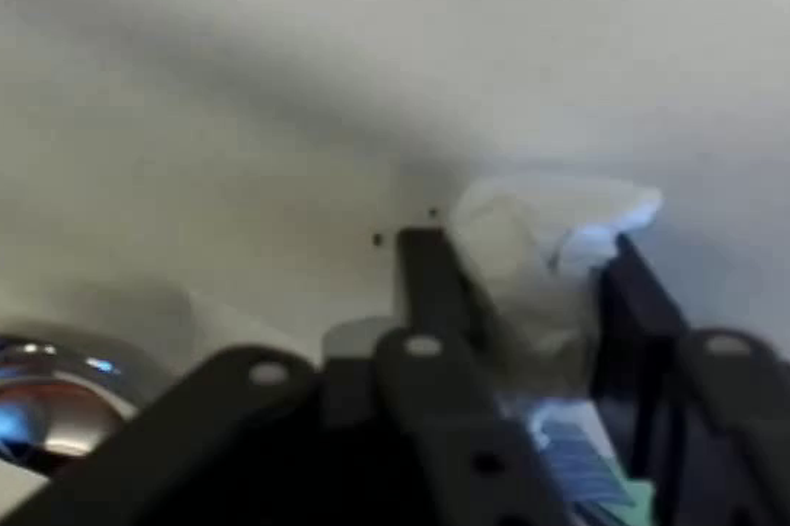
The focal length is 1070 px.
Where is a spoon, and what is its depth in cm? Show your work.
Location: (29, 398)
Endpoints: (12, 461), (50, 340)
Apparent span = sqrt((50 - 12)^2 + (461 - 340)^2) = 127 px
Actual span: about 2.3 cm
Distance from the camera = focal length * actual span / apparent span = 1070 * 2.3 / 127 = 19.4 cm
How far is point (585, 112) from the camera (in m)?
0.168
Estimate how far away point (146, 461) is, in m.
0.104
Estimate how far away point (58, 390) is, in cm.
18.4
